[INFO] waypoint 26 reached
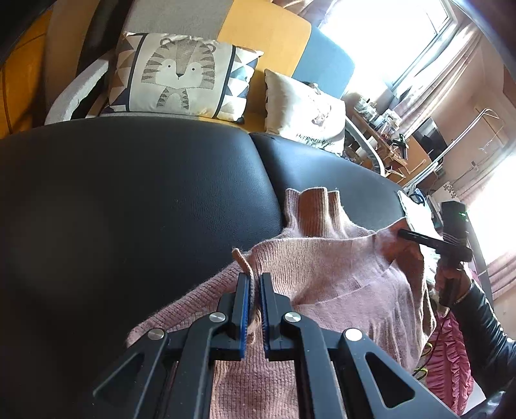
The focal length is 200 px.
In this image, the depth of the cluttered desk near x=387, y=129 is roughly 44.3 inches.
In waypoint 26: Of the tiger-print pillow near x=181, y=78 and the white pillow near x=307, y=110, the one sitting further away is the white pillow.
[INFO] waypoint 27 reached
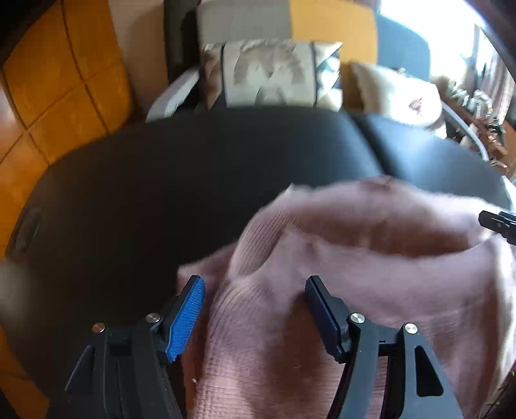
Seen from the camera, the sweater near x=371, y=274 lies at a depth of 4.6 inches.
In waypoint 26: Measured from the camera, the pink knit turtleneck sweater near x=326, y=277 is 8.2 inches away.
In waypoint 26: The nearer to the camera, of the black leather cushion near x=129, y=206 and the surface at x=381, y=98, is the black leather cushion near x=129, y=206.
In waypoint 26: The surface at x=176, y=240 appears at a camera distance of 7.4 inches.
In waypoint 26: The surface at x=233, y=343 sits 2.7 inches from the camera.
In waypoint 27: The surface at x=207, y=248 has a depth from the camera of 6.8 inches.
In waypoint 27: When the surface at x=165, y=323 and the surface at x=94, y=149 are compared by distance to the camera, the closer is the surface at x=165, y=323.
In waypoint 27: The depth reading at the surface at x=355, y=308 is 4.0 inches.
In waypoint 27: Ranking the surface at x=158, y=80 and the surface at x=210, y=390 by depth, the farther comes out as the surface at x=158, y=80.
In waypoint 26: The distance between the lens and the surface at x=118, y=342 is 4.5 inches.
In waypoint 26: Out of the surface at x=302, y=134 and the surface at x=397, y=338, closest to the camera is the surface at x=397, y=338.
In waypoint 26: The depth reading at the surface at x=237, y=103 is 24.7 inches.
